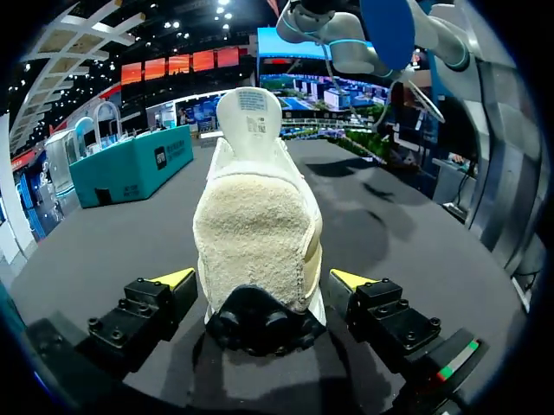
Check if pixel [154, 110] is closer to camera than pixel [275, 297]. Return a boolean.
false

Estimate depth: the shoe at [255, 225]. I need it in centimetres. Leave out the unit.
8.2

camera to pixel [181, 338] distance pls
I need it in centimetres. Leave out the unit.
10.5

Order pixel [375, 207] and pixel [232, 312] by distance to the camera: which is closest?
pixel [232, 312]

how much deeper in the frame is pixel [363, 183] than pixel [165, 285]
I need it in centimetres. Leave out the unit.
28.9

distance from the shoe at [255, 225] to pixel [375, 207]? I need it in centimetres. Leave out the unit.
25.2

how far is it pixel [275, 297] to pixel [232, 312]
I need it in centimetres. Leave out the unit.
2.2

